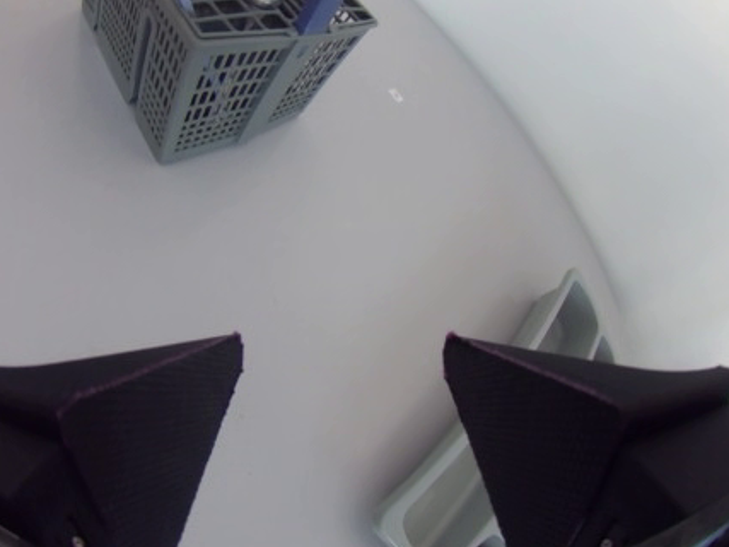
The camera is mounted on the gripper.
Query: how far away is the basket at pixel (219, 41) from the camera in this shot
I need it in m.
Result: 0.154
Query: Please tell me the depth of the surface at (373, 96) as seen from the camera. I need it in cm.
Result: 39.3
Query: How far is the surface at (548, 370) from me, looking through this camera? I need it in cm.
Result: 6.4
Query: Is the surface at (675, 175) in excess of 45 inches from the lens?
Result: No.
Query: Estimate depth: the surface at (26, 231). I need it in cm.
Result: 17.0
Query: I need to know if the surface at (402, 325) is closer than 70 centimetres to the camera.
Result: Yes.
